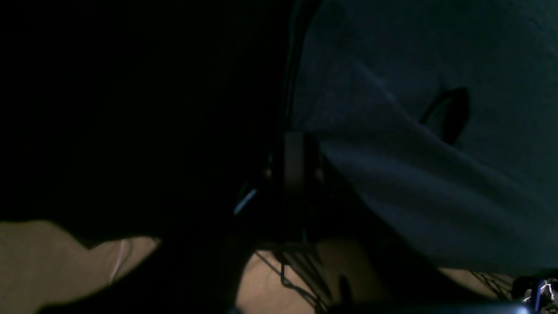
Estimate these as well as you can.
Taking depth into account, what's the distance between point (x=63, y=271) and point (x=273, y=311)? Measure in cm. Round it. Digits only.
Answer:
71
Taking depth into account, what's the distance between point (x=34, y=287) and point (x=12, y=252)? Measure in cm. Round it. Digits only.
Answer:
11
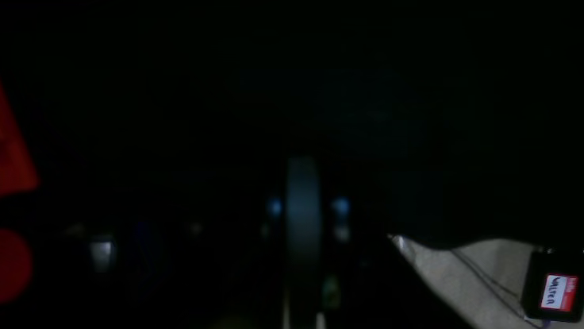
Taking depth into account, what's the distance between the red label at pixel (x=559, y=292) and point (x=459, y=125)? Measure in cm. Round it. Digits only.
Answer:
79
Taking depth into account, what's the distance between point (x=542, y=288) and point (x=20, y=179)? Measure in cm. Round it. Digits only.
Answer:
84
